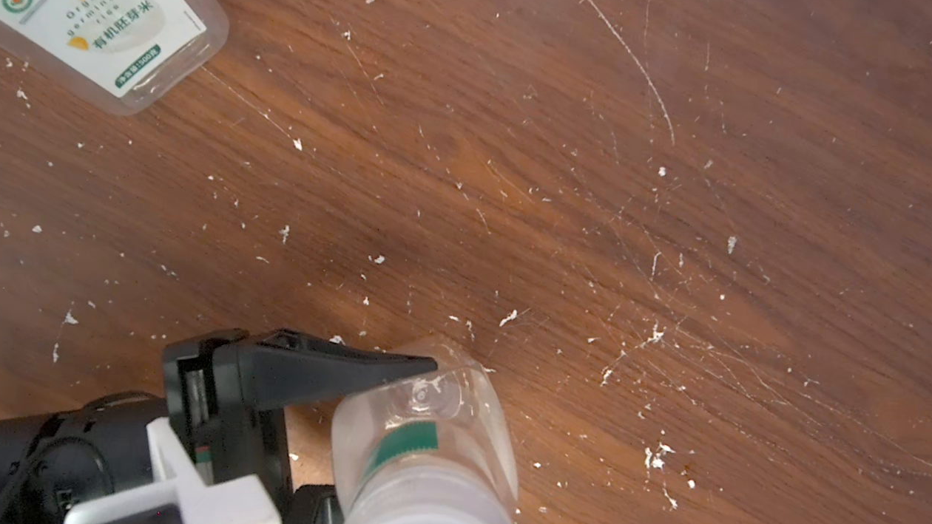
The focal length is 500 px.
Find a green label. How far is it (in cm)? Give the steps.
Pixel: (152, 52)
Opposite edges: (115, 84), (159, 47)
Size in the image = sqrt((159 - 115)**2 + (84 - 47)**2) = 57 px
True size ~ 3.0 cm
Distance from the camera = focal length * true size / size in the image = 500 * 3.0 / 57 = 26.3 cm
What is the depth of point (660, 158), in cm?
29.5
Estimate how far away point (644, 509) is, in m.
0.297
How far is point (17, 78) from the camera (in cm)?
29.1
